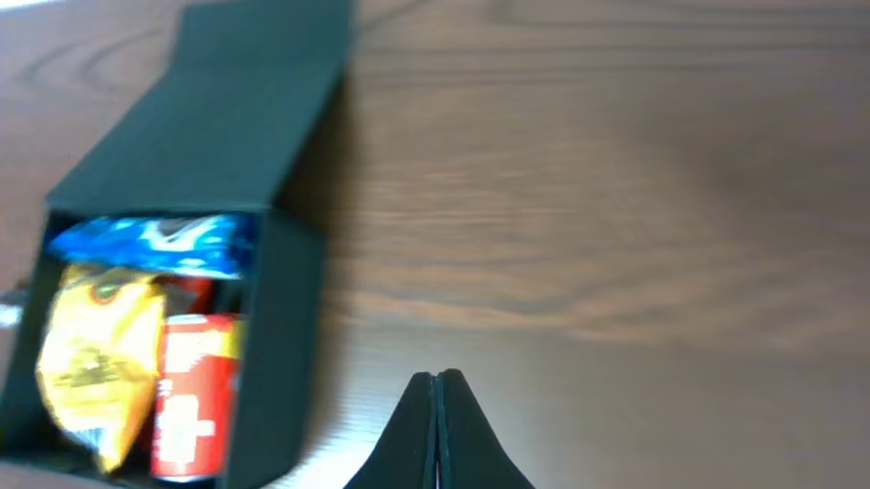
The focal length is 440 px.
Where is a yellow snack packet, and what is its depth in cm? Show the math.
Pixel: (101, 347)
Edge pixels: (83, 442), (117, 268)
Size in pixels = √((117 − 83)² + (442 − 268)²) = 177 px
Real size ≈ 11.8 cm
Depth = focal length × real size / size in pixels = 440 × 11.8 / 177 = 29.3 cm
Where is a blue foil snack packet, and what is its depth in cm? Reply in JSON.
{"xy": [197, 246], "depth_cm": 27.7}
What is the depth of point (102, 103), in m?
0.456
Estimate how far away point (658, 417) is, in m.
0.272
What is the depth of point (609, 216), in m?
0.304
